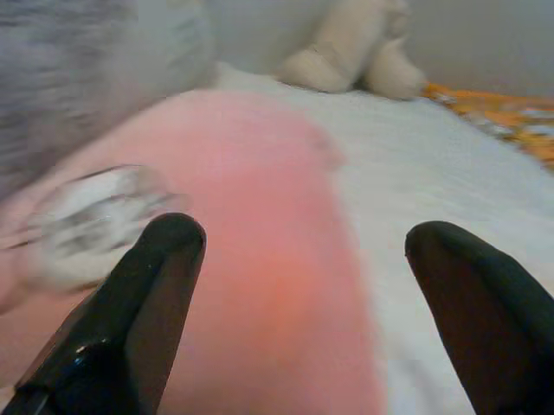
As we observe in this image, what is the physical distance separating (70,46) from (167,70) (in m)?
0.190

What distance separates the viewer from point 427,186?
59.2 centimetres

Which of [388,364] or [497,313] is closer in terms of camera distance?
[497,313]

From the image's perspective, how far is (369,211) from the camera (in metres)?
0.477

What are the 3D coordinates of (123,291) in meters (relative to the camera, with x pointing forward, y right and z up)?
(0.064, -0.028, -0.015)

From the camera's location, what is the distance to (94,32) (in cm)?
27.7

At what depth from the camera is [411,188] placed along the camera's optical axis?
0.572 m

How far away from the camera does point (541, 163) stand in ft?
2.697

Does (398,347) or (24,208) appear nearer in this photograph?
(24,208)

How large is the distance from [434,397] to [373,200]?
291 mm

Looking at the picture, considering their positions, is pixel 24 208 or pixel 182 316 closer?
pixel 182 316

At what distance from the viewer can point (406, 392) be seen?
0.261 meters

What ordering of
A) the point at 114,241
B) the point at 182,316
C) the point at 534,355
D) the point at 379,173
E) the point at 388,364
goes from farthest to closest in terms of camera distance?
1. the point at 379,173
2. the point at 388,364
3. the point at 114,241
4. the point at 182,316
5. the point at 534,355

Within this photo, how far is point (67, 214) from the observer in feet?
0.606

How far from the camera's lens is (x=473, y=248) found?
80 mm

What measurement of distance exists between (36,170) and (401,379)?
0.289m

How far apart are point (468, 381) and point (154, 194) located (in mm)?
177

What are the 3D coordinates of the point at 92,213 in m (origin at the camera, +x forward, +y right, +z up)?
(0.183, -0.097, -0.003)

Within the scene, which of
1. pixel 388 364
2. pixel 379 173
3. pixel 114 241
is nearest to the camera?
pixel 114 241

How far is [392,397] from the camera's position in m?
0.256

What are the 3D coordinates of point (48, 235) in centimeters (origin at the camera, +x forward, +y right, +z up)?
(18.0, -11.8, -1.4)

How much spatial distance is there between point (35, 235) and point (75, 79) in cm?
12.7

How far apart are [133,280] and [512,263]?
77 millimetres
